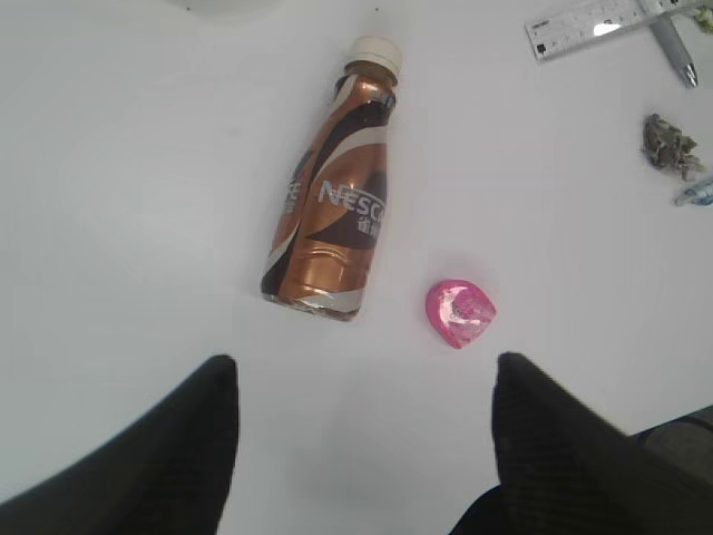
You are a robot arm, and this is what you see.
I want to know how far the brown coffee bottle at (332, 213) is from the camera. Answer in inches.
~11.3 in
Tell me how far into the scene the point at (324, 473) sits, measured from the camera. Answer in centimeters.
~33.6 cm
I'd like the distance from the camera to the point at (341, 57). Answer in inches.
~13.9 in
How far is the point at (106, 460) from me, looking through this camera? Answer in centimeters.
~7.8 cm
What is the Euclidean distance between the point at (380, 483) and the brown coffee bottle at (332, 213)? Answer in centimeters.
~17.4 cm
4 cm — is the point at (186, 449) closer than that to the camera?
nope
